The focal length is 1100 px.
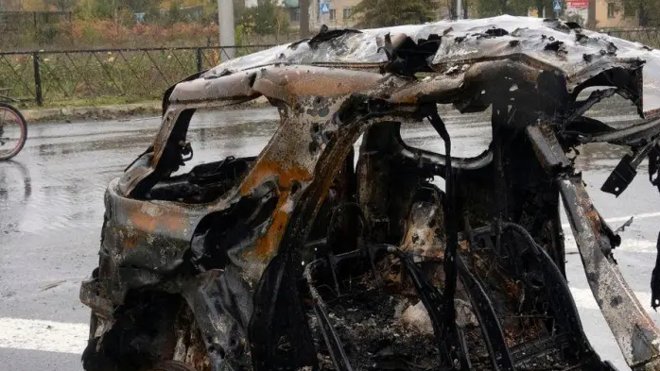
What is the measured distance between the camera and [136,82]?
2250cm

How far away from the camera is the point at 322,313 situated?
3896mm

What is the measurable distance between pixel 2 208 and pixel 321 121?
794 cm

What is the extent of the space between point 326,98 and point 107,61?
64.1 feet

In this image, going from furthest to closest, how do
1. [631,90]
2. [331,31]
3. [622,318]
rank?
1. [331,31]
2. [631,90]
3. [622,318]

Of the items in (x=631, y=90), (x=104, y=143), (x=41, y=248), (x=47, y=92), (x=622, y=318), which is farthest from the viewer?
(x=47, y=92)

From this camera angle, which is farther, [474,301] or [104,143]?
[104,143]

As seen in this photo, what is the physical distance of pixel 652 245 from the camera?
27.1 feet

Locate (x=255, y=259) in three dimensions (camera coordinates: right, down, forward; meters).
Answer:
(-0.25, 0.25, 3.70)

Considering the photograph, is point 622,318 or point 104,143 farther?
point 104,143

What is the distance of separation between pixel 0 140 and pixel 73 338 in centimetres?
868

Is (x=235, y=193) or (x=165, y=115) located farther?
(x=165, y=115)

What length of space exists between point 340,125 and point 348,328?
4.76ft

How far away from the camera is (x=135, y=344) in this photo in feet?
14.8

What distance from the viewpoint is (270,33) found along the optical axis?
45.7 m

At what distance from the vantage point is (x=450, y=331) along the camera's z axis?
442cm

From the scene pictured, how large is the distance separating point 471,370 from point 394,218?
44.4 inches

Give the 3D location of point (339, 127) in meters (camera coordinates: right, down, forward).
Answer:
(0.03, -0.18, 3.48)

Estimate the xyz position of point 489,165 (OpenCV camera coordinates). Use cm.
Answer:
(69, -8, 477)

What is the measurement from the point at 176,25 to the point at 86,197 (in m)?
33.5

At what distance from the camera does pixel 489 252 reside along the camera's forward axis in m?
4.78

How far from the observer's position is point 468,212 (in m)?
4.90

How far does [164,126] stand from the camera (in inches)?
185
